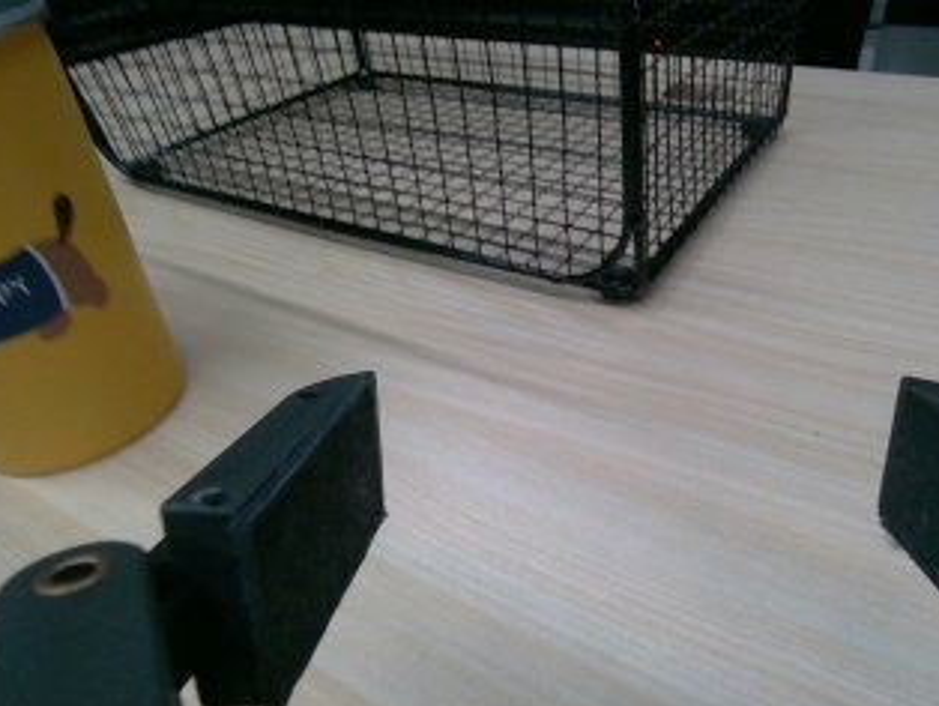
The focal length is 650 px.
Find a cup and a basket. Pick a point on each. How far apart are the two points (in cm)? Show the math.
Cup: at (58, 375), depth ~ 17.2 cm
Basket: at (512, 136), depth ~ 37.4 cm
Gap across the image ~ 16.9 cm
Depth gap = 37.4 - 17.2 = 20.2 cm
Total distance = sqrt(gap across the image**2 + depth gap**2) = sqrt(16.9**2 + 20.2**2) = 26.3 cm
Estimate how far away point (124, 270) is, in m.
0.183
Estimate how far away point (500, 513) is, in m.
0.170
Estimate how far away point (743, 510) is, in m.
0.167
